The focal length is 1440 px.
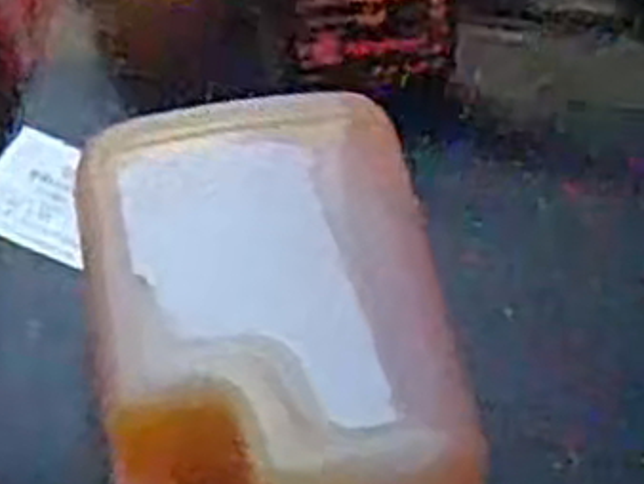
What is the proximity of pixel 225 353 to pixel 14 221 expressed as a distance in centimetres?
18.4

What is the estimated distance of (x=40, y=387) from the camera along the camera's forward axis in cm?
63.7

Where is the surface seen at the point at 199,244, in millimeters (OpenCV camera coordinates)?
(-43, 1, 512)

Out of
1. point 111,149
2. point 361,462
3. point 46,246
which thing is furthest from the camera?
point 46,246

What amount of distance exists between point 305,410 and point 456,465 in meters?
0.05

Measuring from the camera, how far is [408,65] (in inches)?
25.83

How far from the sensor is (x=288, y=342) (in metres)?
0.50

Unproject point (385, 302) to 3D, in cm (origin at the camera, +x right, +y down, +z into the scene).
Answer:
(2.2, 2.1, 50.6)

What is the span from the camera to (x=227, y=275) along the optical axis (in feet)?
1.66

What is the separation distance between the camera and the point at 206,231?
51.4cm

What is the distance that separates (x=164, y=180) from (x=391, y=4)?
16.7 cm

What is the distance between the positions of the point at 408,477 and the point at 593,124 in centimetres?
25.8

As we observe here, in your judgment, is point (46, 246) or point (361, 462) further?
point (46, 246)

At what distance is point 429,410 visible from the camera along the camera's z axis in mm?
491

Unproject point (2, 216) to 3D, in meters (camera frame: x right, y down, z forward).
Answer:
(-0.140, -0.011, 0.636)

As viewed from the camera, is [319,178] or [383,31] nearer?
[319,178]

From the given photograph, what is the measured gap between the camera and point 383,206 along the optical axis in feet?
1.74

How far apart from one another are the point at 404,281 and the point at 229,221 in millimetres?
66

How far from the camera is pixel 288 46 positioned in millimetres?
642

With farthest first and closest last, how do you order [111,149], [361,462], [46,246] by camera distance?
[46,246]
[111,149]
[361,462]

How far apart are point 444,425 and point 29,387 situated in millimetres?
224

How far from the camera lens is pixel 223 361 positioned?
1.618 ft

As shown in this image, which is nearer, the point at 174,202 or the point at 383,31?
the point at 174,202
